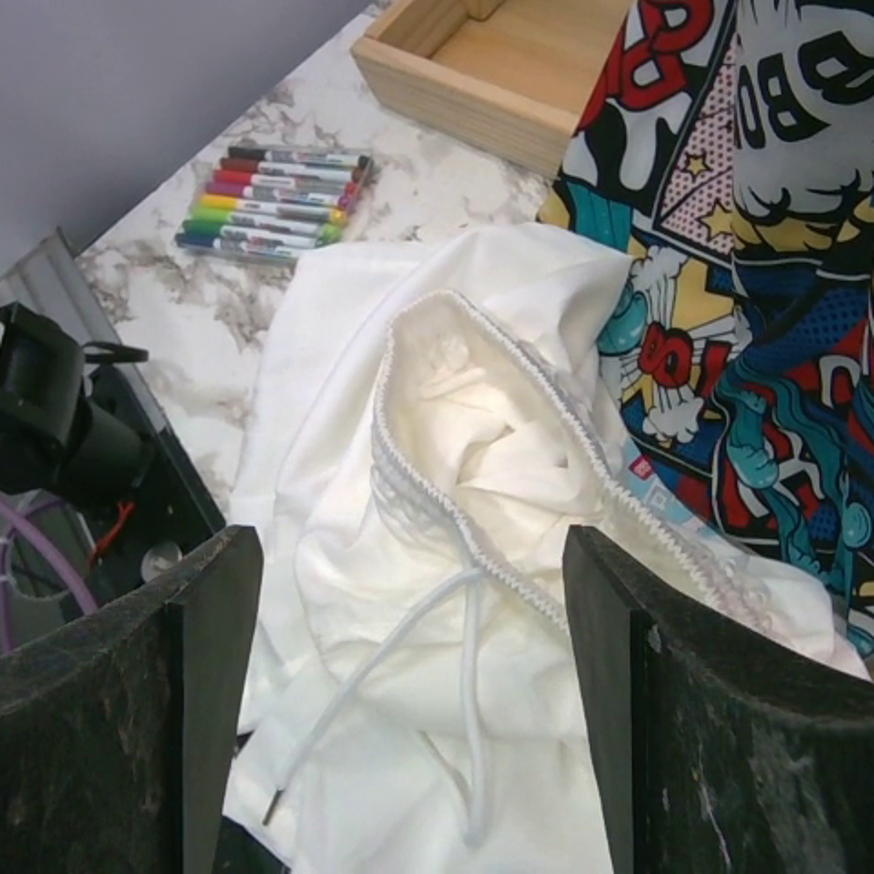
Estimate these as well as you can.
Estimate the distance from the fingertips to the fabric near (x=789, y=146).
About 16.3 cm
